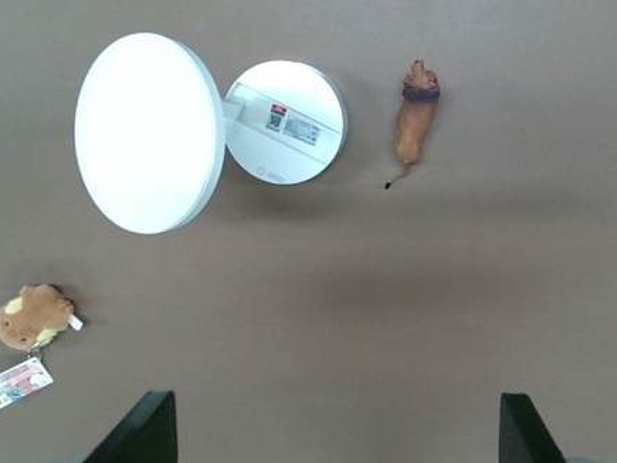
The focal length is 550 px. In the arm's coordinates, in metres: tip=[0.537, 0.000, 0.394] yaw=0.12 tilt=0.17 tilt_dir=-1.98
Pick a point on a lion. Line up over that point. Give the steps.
Lion: at (414, 114)
Going straight down, the gripper lands at: (398, 165)
Error right in the image ≈ 0.018 m
Error up in the image ≈ 0.055 m
Image right, in the arm's axes = (cos(yaw), sin(yaw)) = (cos(0.12), sin(0.12)) = (0.993, 0.120)
Image up, in the arm's axes = (-sin(yaw), cos(yaw)) = (-0.120, 0.993)
Move = error right * image right + error up * image up = 0.018 * (0.993, 0.120) + 0.055 * (-0.120, 0.993) = (0.011, 0.057) m
Goal = tip + move = (0.537, 0.000) + (0.011, 0.057) = (0.548, 0.057) m
Distance to move = sqrt(0.011^2 + 0.057^2) = 0.058 m
Lined up before the move (within 0.02 m)? 0.058 >= 0.02, so no
